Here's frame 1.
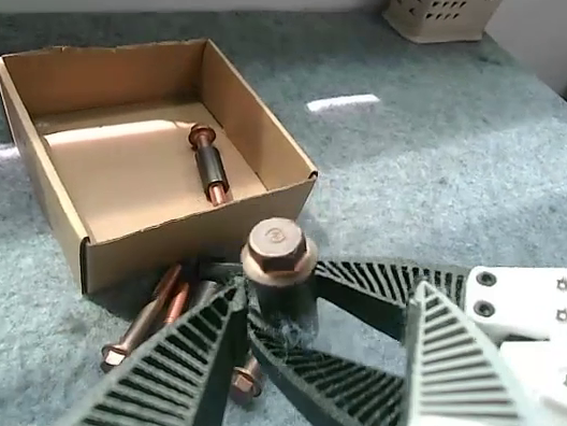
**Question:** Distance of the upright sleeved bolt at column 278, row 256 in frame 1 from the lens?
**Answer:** Roughly 12.3 cm from the viewpoint.

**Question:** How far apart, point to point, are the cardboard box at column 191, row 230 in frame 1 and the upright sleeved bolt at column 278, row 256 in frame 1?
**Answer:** Close to 15.9 cm.

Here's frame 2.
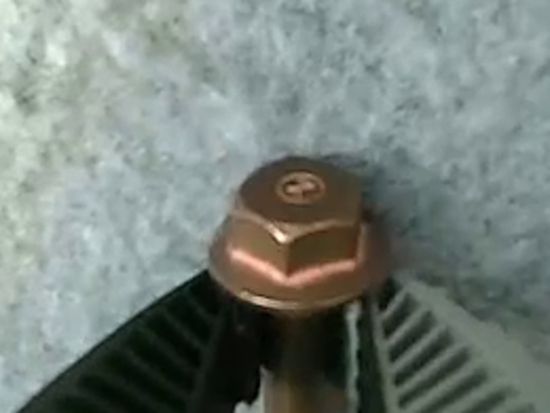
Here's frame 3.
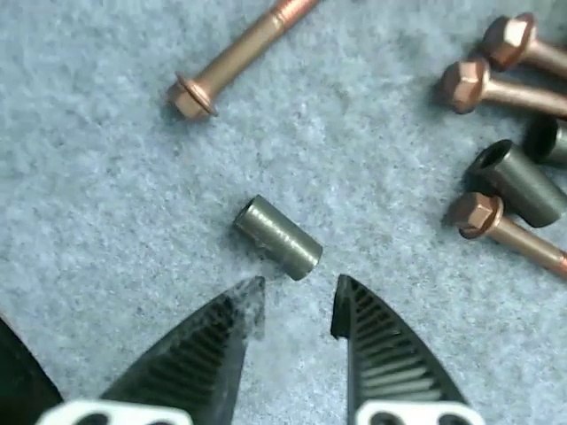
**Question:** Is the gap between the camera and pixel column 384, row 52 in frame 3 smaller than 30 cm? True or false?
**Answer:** true

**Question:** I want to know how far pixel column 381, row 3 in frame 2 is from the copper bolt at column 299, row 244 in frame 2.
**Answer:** My estimate is 2.7 cm.

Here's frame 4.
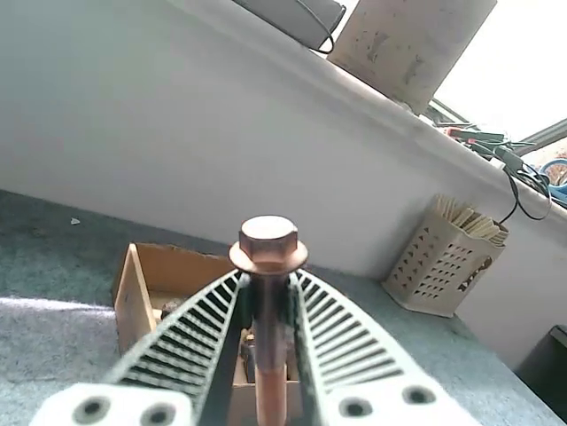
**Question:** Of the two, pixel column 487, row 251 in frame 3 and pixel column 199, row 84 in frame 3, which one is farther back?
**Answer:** Pixel column 487, row 251 in frame 3 is the farther one.

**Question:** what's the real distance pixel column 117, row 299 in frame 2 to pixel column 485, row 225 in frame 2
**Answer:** Roughly 4.6 cm.

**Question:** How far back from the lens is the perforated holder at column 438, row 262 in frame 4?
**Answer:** 63.7 cm.

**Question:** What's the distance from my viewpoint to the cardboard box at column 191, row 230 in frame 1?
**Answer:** Roughly 27.3 cm from the viewpoint.

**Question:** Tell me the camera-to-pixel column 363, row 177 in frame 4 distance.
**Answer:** Depth: 58.8 cm.

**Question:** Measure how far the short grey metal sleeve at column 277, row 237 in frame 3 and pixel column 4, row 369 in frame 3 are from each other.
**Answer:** Somewhere around 12.6 cm.

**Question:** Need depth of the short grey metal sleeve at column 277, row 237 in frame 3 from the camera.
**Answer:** The short grey metal sleeve at column 277, row 237 in frame 3 sits about 14.8 cm away.

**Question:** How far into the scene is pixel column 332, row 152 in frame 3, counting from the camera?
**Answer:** Depth: 15.7 cm.

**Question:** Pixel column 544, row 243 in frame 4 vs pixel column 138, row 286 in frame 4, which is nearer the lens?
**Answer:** Pixel column 138, row 286 in frame 4, by the look of it.

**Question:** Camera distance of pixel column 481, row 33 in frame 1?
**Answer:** Depth: 66.4 cm.

